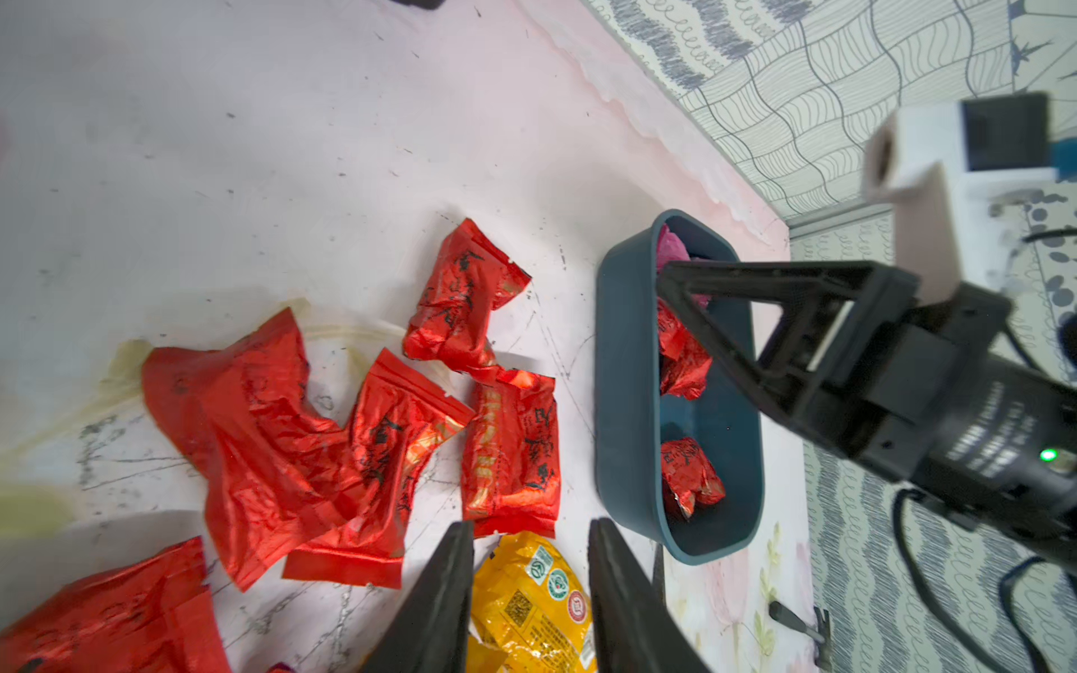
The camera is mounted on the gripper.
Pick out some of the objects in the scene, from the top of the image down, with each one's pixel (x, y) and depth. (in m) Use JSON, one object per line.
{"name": "red foil packet", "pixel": [470, 279], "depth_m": 0.211}
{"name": "red foil packet", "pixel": [401, 417], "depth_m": 0.185}
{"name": "dark teal plastic bin", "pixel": [632, 419], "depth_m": 0.265}
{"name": "red foil packet", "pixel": [280, 474], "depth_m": 0.144}
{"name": "red foil packet", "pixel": [511, 479], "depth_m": 0.209}
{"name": "red foil packet", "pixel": [690, 480], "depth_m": 0.312}
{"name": "yellow foil packet", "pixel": [528, 604], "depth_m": 0.213}

